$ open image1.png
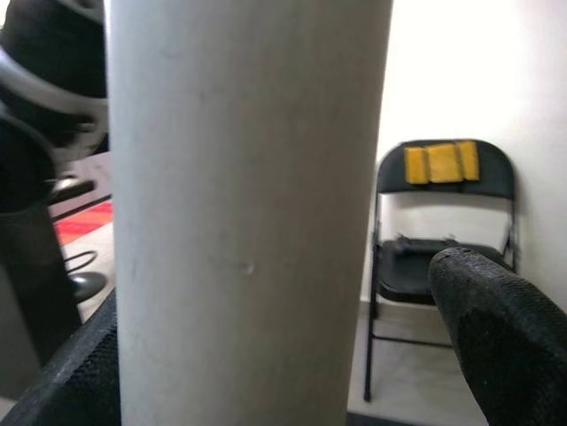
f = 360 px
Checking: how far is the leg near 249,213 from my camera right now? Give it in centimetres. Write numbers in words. Five centimetres.
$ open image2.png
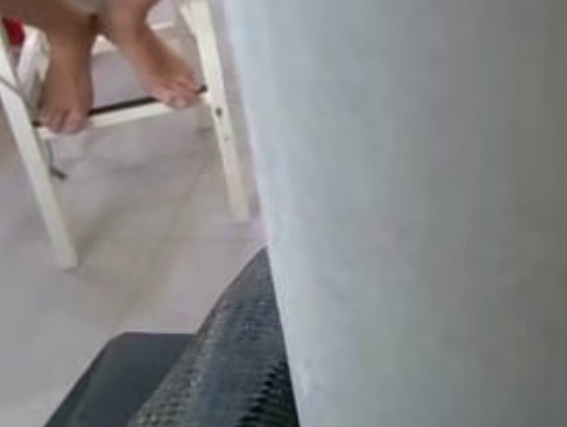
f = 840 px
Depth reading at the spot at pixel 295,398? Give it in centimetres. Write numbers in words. Seven centimetres.
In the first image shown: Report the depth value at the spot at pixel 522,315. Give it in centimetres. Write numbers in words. Six centimetres.
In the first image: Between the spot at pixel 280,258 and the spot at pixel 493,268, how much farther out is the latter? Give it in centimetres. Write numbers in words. Three centimetres.
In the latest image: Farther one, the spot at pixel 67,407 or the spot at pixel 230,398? The spot at pixel 67,407.
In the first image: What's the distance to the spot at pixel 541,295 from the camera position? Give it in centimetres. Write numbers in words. Seven centimetres.
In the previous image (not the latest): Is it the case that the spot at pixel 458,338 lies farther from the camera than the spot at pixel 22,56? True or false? False.
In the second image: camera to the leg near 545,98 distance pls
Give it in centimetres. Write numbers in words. Five centimetres.
